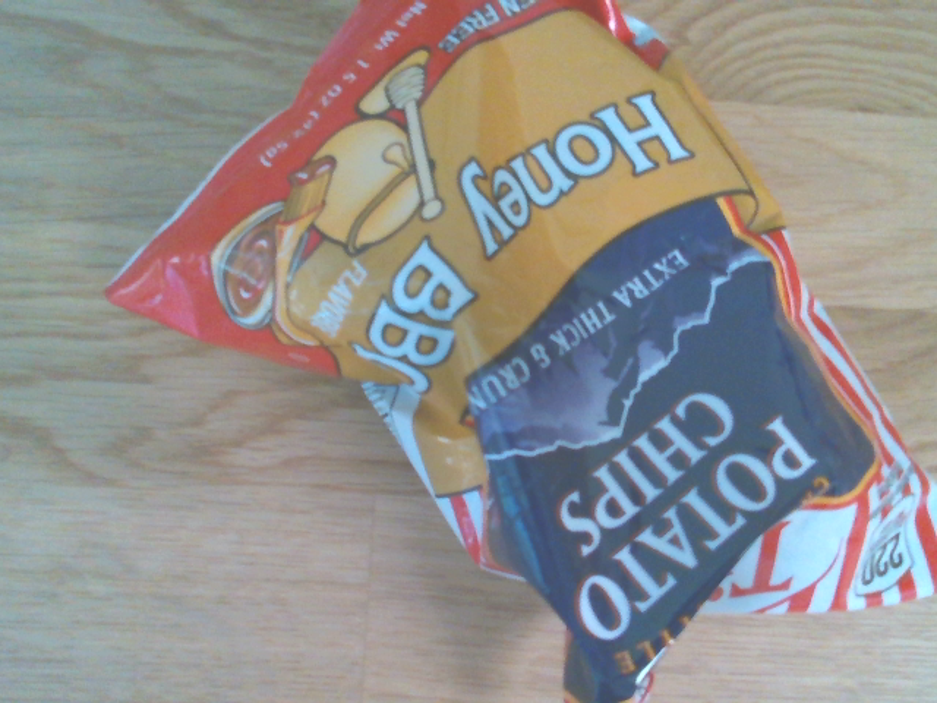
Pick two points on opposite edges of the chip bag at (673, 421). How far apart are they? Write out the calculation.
Real size ≈ 15.2 cm
Endpoints: (300, 94), (882, 604)
Size in the image = sqrt((882 - 300)^2 + (604 - 94)^2) = 774 px
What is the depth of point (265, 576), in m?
0.202
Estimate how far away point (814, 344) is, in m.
0.170
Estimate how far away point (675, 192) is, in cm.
16.1
